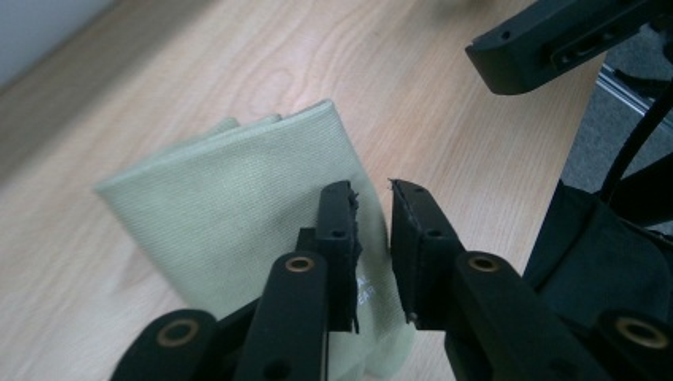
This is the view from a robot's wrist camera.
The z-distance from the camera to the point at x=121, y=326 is 0.111 m.
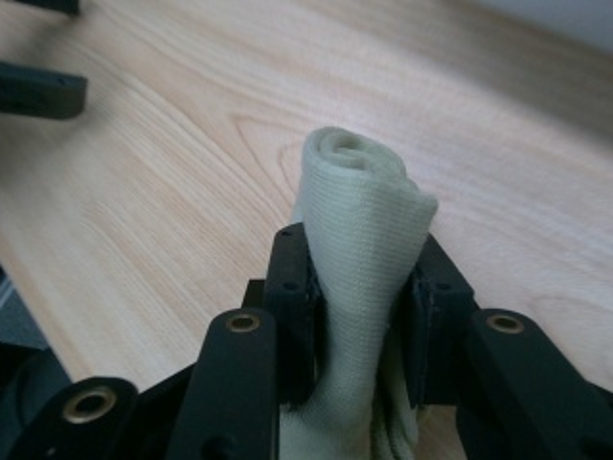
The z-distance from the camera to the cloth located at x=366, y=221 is 0.076 m.
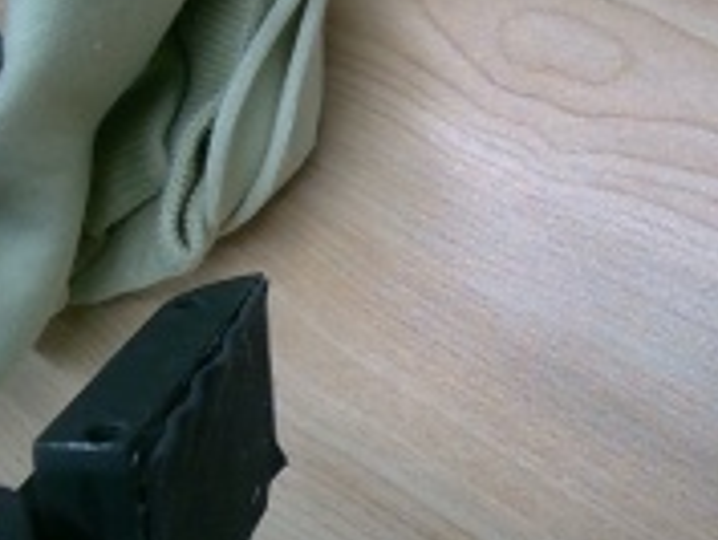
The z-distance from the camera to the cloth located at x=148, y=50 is 0.154 m.
